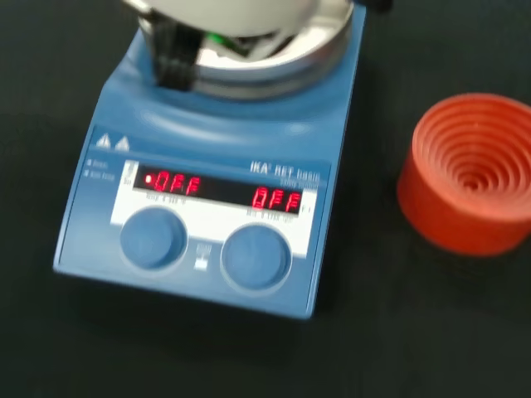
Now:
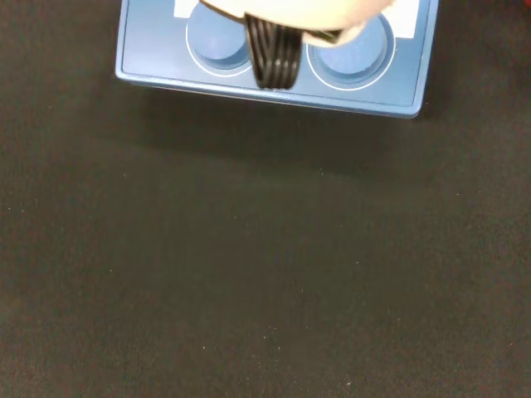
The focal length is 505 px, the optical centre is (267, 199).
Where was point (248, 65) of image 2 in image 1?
[170, 268]
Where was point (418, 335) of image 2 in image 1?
out of view
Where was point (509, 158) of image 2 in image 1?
[391, 353]
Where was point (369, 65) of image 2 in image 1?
[271, 277]
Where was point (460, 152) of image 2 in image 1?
[351, 345]
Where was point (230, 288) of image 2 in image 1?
out of view
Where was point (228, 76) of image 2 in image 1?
[152, 277]
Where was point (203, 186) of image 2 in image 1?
[125, 371]
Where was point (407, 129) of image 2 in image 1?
[309, 322]
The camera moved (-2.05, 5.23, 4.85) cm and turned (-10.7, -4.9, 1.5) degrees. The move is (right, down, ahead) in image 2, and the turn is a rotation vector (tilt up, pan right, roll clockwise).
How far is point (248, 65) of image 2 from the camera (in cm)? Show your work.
Same point in image 1: (170, 268)
Lens distortion: small
Corrected for the turn = (170, 268) rotated by (10.7, 4.9, -1.5) degrees = (215, 175)
Parallax in y = 175 - 65 = 110 px
Pixels from centre = 175 - 199 = -24 px
Depth = (focal length * move down - pixels from centre * move ahead) / parallax = (505 * 5.23 - (-24) * 4.85) / 110 = (2641.15 - (-116.4)) / 110 = 2757.55 / 110 = 25.1 cm
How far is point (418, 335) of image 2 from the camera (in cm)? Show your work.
Same point in image 1: out of view, so can't triangulate
Depth by eye ≈ 23.6 cm
